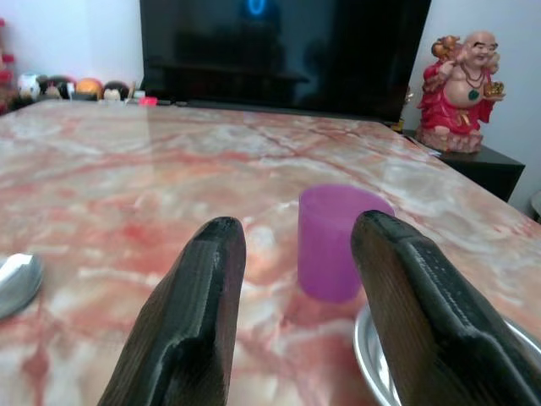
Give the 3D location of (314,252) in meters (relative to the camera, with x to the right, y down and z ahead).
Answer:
(0.029, 0.036, 0.254)

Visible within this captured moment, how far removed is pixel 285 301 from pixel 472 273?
0.193 meters

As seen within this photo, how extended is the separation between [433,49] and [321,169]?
1073mm

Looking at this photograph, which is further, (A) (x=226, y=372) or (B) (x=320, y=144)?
(B) (x=320, y=144)

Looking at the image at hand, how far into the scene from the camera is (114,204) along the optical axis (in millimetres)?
390

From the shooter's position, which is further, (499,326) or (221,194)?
(221,194)

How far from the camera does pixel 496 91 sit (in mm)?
1283

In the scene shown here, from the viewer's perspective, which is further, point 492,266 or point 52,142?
point 52,142

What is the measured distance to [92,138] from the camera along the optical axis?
589 mm

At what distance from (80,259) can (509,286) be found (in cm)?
39.0

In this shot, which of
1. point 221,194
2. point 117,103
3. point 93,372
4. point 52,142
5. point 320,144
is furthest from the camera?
point 117,103

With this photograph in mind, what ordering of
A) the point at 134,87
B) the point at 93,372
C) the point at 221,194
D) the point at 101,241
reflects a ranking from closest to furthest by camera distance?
the point at 93,372, the point at 101,241, the point at 221,194, the point at 134,87

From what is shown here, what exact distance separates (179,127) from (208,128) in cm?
5.8

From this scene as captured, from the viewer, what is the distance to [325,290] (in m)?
0.269

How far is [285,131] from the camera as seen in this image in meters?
0.742

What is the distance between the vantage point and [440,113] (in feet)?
4.337

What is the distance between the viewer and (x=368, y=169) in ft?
1.885

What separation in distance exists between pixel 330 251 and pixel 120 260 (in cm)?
18.3

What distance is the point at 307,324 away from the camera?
0.840 feet

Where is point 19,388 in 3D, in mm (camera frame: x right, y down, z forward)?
(-143, 104, 195)

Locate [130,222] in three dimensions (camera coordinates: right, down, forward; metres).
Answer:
(-0.149, 0.020, 0.358)

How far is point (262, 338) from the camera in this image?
0.240m

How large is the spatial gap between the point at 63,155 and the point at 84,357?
392 millimetres
